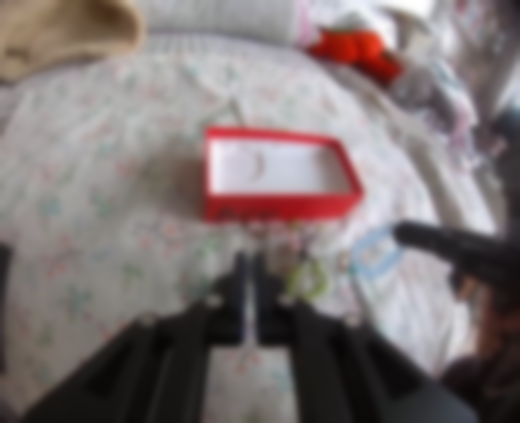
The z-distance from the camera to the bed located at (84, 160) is 207 millimetres.
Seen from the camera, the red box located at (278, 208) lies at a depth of 219 millimetres.
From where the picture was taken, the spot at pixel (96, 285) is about 152 millimetres away.
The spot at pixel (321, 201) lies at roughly 222 millimetres from the camera.
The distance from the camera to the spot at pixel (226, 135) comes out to 234 millimetres.
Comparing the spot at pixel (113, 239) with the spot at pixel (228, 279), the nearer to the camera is the spot at pixel (228, 279).
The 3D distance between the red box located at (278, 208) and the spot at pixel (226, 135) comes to 102 millimetres.
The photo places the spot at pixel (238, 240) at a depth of 227 millimetres.
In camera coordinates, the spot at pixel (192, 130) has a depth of 286 millimetres.
